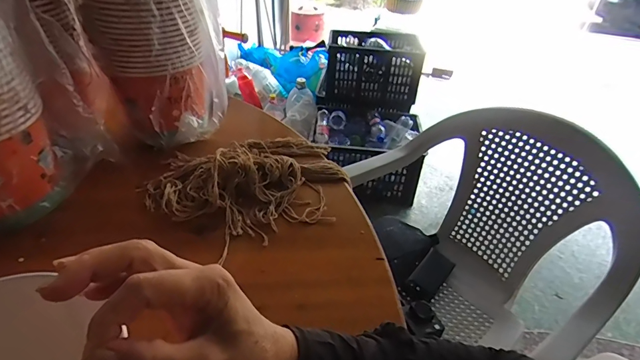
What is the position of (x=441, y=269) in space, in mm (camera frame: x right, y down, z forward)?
(304, 224, 933)

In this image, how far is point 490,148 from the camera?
86.4cm

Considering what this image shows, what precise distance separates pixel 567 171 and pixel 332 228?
55.3 centimetres

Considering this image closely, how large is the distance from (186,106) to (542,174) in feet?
2.414

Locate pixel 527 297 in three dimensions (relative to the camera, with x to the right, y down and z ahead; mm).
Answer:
(734, 417, 1314)

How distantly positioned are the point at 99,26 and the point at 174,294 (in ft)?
1.553

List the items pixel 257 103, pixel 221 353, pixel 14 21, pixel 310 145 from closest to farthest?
1. pixel 221 353
2. pixel 14 21
3. pixel 310 145
4. pixel 257 103

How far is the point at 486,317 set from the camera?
0.824 m

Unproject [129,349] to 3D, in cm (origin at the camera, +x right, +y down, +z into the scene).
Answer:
(-9.3, 8.2, 18.1)

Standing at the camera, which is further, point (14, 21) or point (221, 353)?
point (14, 21)

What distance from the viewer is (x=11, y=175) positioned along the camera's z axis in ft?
1.472

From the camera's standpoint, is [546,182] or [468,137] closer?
[546,182]

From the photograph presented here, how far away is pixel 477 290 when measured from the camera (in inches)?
34.92

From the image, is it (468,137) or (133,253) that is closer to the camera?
(133,253)

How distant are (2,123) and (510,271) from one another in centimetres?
96.0

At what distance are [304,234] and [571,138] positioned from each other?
610 mm

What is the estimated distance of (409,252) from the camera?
3.123 feet

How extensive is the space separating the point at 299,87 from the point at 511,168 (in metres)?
1.254

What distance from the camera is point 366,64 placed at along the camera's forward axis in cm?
167.5

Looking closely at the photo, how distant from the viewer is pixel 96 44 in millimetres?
535

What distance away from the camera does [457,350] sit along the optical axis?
32.4 cm

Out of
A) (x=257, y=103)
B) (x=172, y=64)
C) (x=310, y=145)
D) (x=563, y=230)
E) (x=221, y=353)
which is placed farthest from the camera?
(x=257, y=103)

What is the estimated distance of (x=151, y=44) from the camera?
0.522 metres
